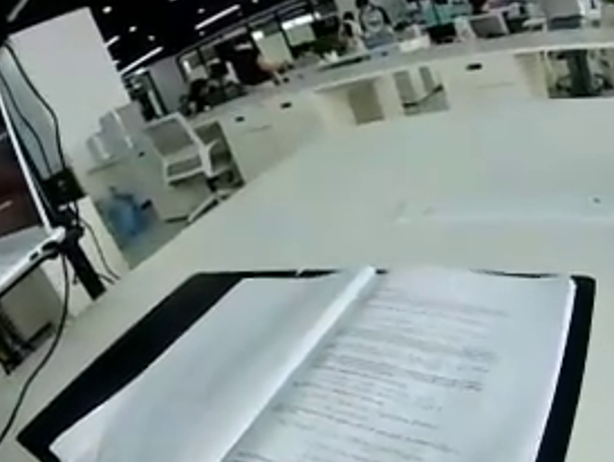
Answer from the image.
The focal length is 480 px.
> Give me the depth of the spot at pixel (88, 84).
About 431.7 cm
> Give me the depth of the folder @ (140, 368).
About 44.8 cm
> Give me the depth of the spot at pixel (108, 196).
About 415.5 cm
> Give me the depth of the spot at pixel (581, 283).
About 33.7 cm
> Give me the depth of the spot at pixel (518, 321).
About 31.5 cm
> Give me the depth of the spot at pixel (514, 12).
About 418.5 cm
